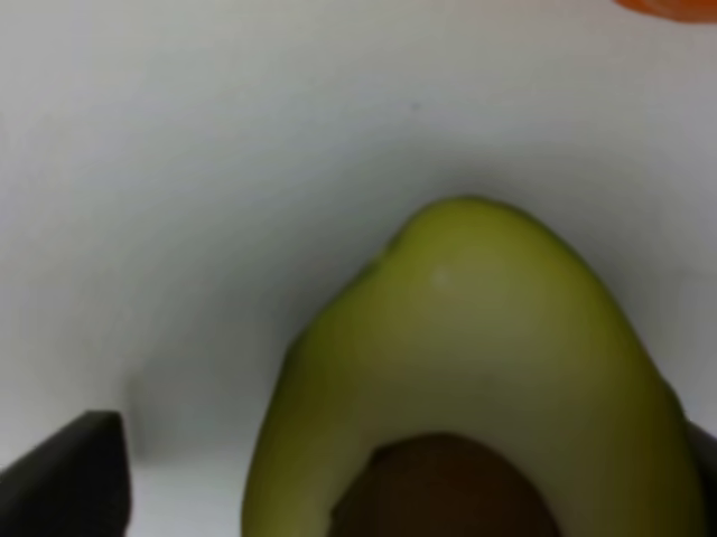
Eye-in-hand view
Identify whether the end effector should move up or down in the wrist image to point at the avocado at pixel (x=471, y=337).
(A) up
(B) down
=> (A) up
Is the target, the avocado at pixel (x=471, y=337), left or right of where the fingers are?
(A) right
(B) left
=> (A) right
